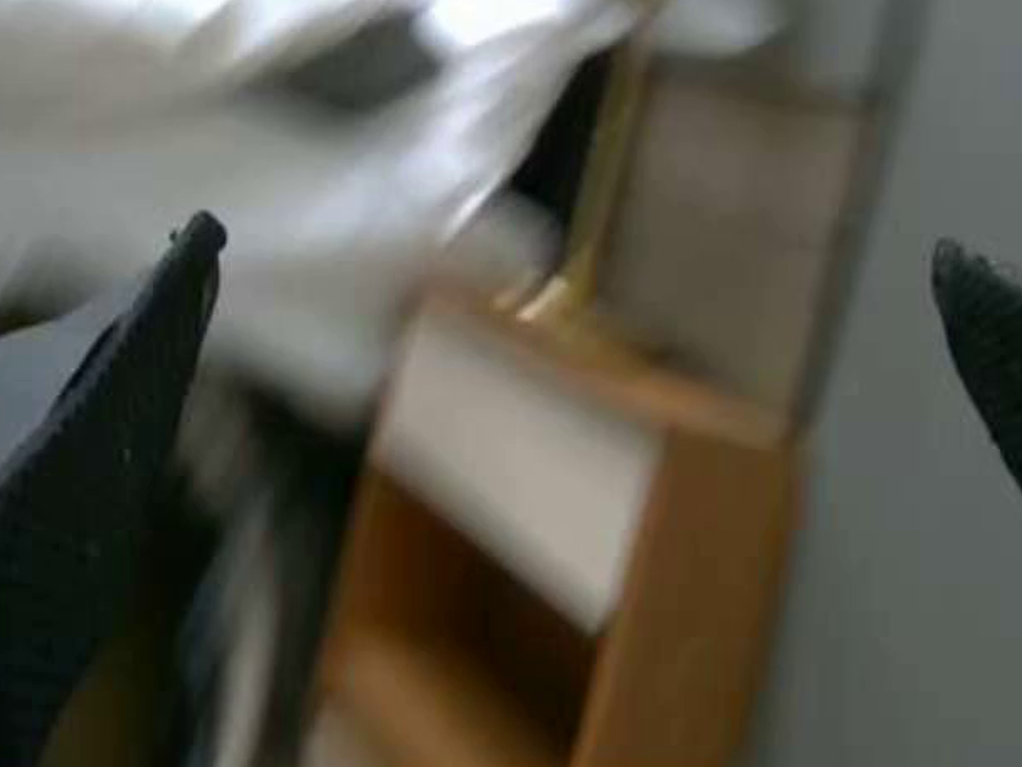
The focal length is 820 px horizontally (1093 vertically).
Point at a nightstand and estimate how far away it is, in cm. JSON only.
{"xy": [568, 540], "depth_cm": 80.6}
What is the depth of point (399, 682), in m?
0.971
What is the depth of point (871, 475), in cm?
92.5
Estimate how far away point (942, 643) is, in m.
0.852
